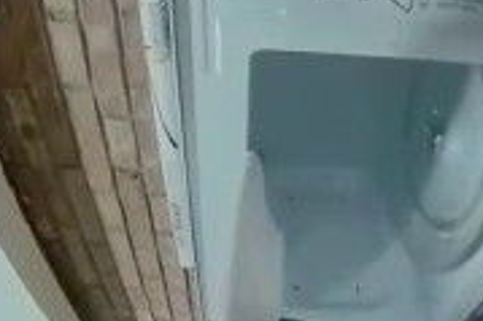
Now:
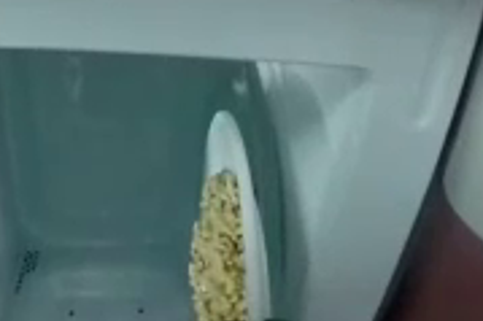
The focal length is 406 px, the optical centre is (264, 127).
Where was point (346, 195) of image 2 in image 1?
out of view
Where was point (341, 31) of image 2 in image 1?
out of view
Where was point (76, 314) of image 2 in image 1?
[301, 198]
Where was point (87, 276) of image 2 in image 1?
[306, 171]
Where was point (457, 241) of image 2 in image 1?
out of view
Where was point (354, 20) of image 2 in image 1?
out of view
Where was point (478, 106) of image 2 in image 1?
out of view
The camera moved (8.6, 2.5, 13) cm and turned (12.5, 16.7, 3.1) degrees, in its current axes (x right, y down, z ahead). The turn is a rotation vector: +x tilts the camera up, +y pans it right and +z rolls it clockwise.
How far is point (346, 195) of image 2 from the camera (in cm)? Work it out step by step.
Match in image 1: out of view, so can't triangulate
Depth by eye ≈ 11.9 cm
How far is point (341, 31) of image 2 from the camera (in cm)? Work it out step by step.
Match in image 1: out of view, so can't triangulate
Depth by eye ≈ 9.3 cm
